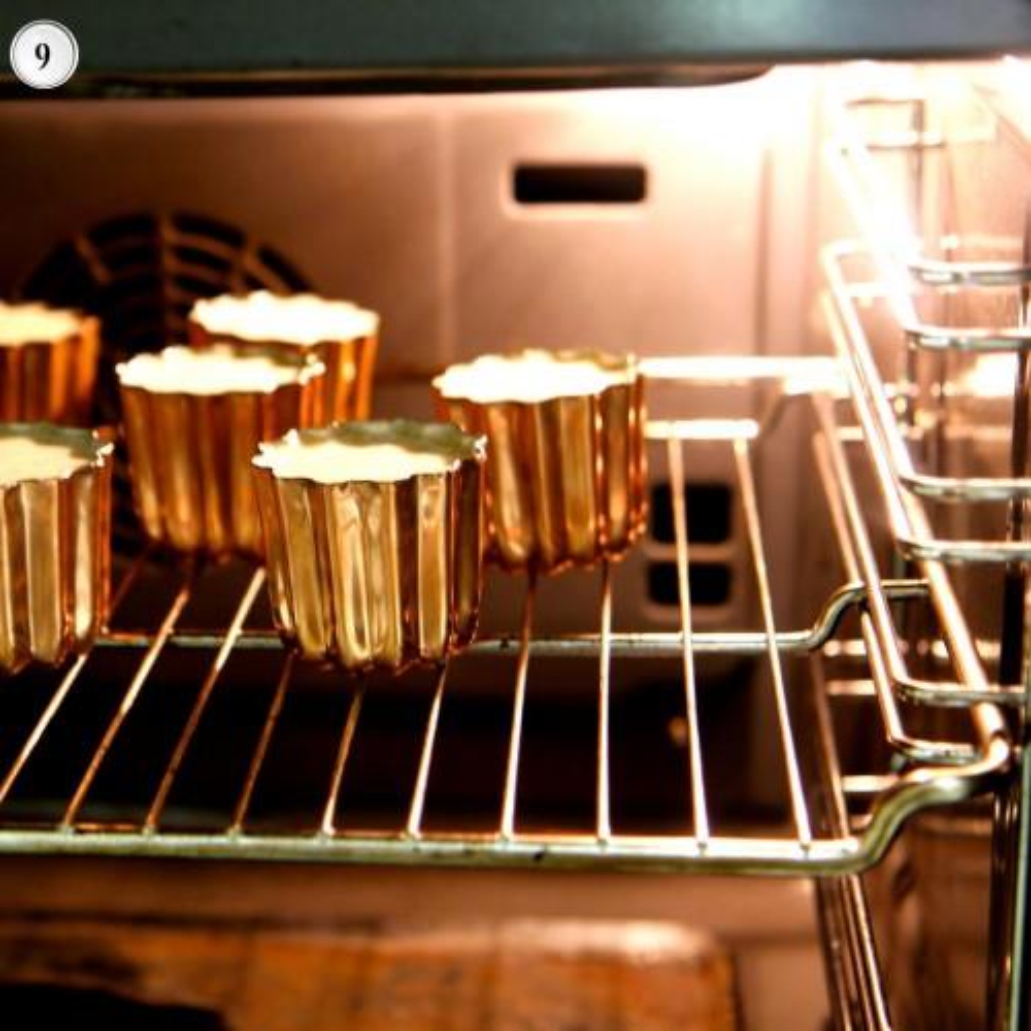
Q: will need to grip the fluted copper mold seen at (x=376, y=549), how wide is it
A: 0.056 m
